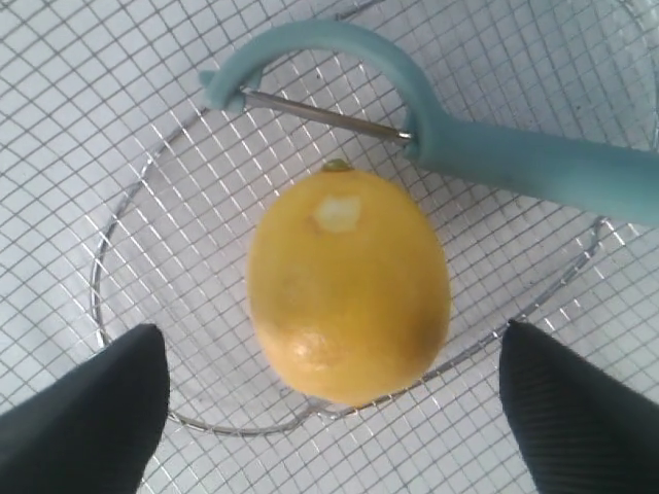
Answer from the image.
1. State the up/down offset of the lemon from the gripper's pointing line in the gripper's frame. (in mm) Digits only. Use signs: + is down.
-15
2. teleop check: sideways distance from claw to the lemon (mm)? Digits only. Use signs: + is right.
3
